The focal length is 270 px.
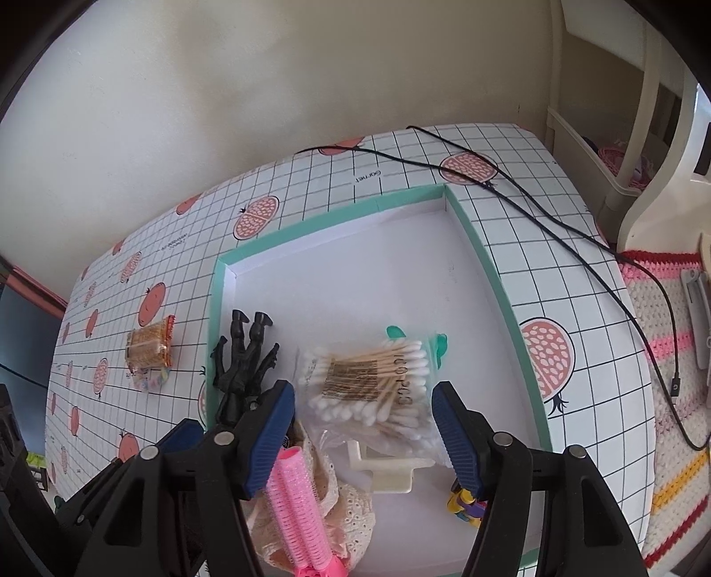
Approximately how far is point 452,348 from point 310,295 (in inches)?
4.87

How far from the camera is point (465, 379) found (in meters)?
0.172

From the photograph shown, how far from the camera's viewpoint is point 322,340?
211mm

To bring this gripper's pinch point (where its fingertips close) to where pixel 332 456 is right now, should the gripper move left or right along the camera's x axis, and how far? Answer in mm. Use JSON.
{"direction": "left", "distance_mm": 21}

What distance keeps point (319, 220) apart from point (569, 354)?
23.6 centimetres

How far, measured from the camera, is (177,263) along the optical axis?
12.79 inches

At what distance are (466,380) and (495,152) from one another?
0.873 feet

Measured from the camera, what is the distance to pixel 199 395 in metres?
0.225

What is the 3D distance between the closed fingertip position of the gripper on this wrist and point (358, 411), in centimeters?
1.3

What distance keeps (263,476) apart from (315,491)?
77 mm

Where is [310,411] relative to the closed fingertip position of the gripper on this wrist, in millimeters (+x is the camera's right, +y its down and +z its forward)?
(-28, 16, 10)

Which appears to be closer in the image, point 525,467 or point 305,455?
point 525,467

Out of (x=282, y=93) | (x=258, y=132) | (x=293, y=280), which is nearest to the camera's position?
(x=293, y=280)

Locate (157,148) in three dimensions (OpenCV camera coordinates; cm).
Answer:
(-40.1, -32.5, 35.4)

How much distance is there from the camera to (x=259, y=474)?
72mm

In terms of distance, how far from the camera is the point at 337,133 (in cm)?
38.8

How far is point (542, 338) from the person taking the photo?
169mm

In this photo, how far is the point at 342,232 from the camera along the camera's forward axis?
0.246 meters

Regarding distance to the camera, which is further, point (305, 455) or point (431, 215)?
point (431, 215)

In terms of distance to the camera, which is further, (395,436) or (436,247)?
(436,247)

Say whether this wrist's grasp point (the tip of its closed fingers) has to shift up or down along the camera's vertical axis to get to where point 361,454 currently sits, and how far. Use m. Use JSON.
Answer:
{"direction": "down", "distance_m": 0.047}

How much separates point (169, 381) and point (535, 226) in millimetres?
406

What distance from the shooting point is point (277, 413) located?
0.319 feet

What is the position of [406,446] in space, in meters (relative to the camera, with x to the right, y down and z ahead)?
(0.022, 0.065, 0.121)

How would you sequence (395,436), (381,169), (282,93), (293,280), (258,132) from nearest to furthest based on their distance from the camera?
(395,436) → (293,280) → (381,169) → (282,93) → (258,132)

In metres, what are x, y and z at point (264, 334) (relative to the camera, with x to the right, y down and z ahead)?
(-0.078, 0.018, 0.211)

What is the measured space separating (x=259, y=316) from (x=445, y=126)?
334 mm
